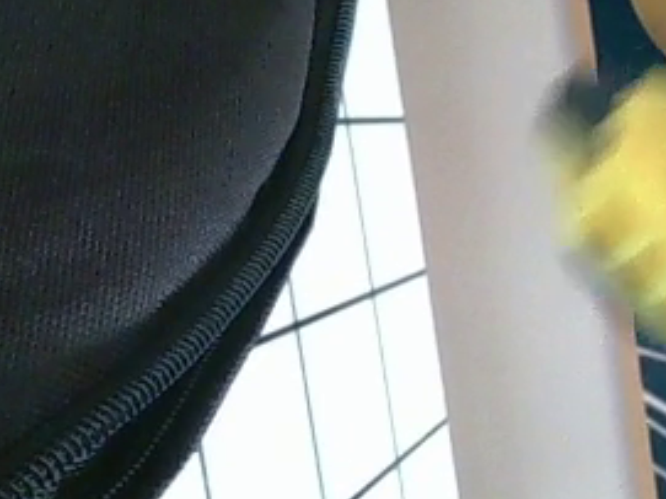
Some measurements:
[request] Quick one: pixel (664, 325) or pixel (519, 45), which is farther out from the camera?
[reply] pixel (519, 45)
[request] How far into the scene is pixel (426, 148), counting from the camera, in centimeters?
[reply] 72.7 centimetres
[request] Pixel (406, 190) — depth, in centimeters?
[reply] 64.5 centimetres
